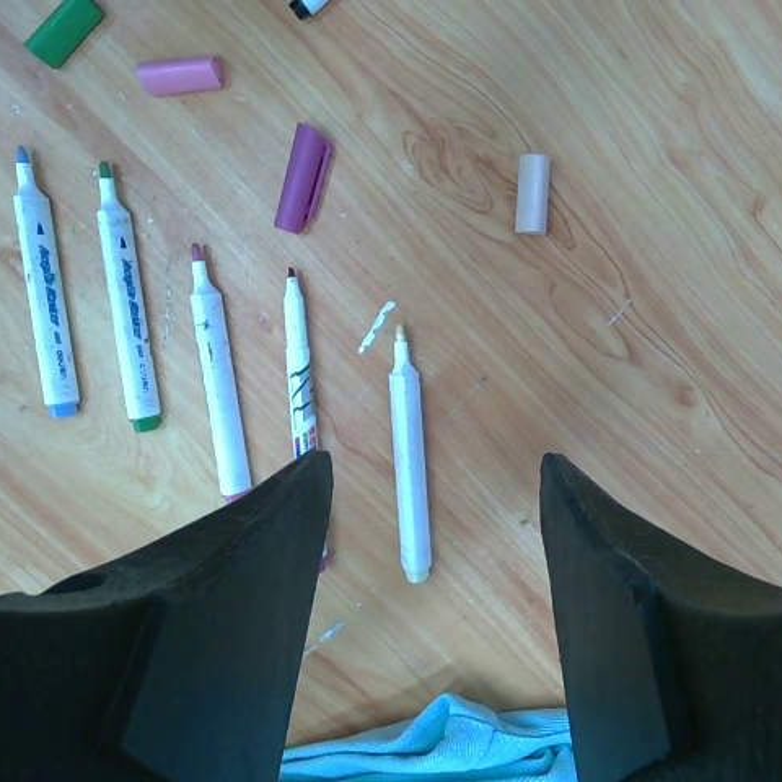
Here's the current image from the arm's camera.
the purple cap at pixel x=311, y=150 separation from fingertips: 16 cm
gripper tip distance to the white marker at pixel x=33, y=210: 22 cm
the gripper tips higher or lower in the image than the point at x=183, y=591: higher
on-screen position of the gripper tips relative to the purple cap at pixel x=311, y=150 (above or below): below
